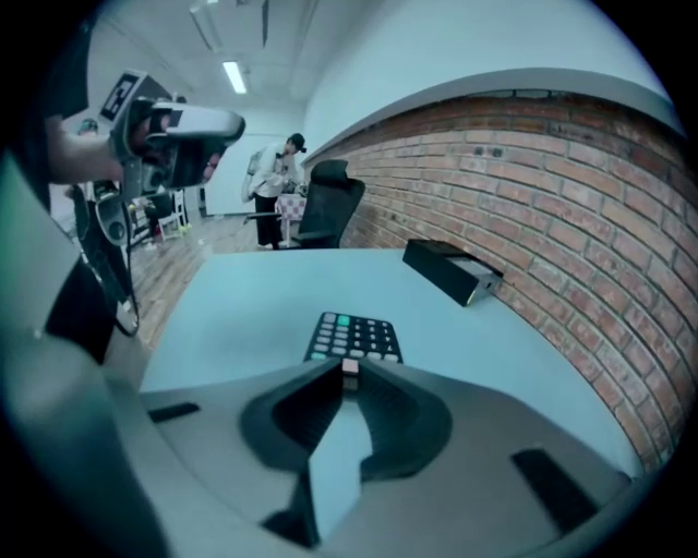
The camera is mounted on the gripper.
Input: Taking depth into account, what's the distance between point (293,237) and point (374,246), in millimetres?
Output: 558 millimetres
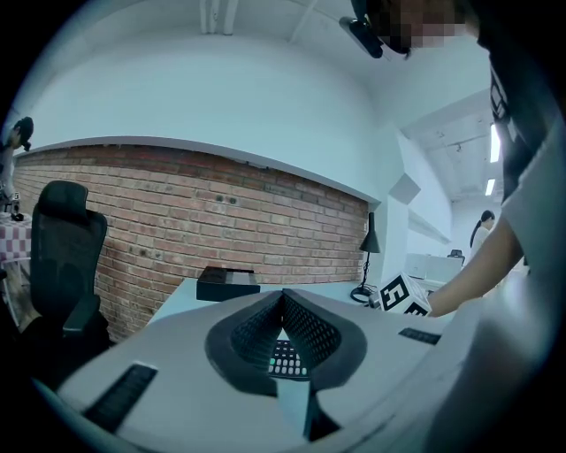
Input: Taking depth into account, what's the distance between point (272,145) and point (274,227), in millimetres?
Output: 444 millimetres
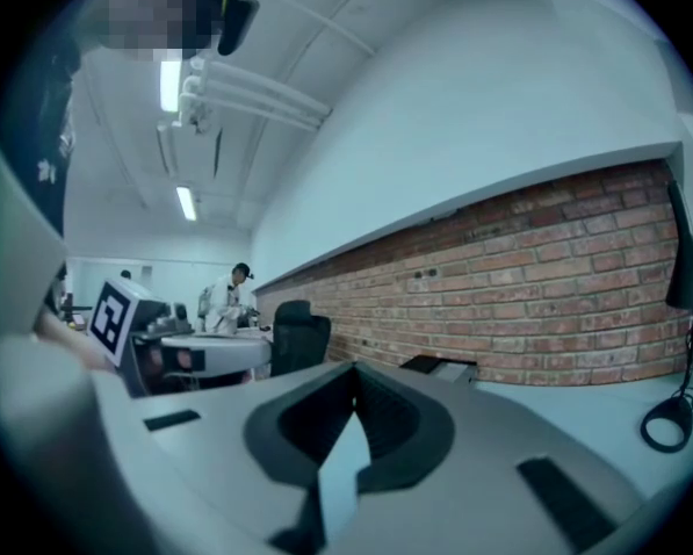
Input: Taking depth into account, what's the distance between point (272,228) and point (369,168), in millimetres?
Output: 1904 millimetres
